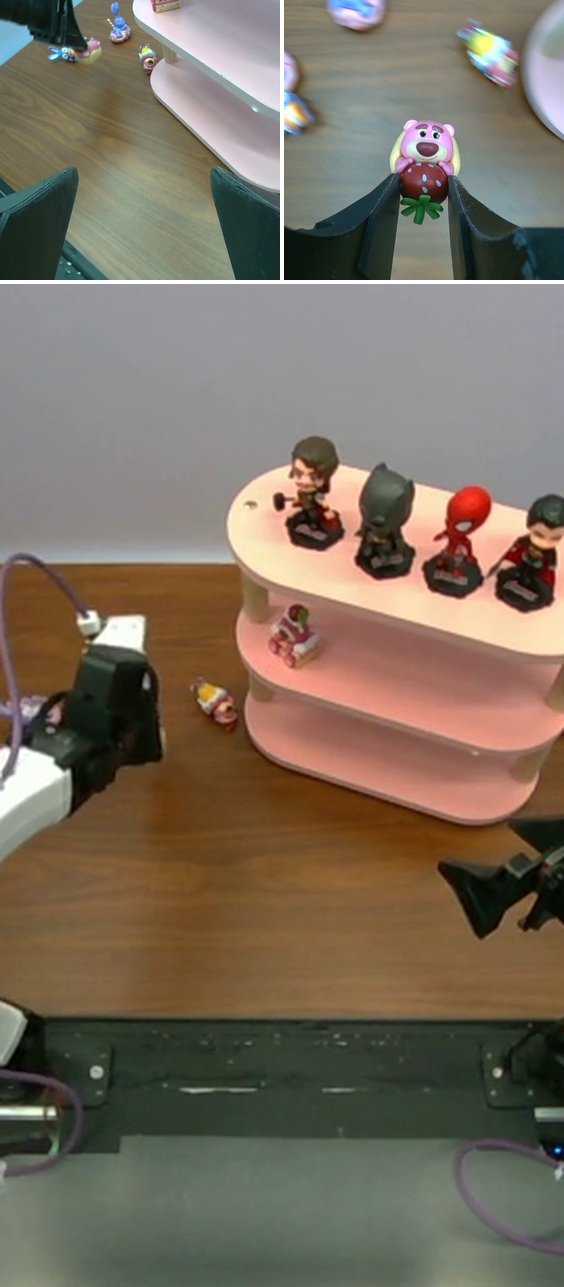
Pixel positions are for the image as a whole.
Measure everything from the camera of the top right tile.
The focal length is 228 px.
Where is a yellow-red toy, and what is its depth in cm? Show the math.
Location: (490, 52)
Endpoints: (476, 67), (502, 38)
Apparent size = sqrt((502 - 476)**2 + (67 - 38)**2) = 39 px
Actual size ~ 3.9 cm
Depth = focal length * actual size / apparent size = 228 * 3.9 / 39 = 22.8 cm
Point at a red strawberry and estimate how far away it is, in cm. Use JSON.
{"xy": [424, 182], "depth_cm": 13.2}
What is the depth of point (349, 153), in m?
0.26
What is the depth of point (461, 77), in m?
0.27
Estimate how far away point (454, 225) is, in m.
0.09
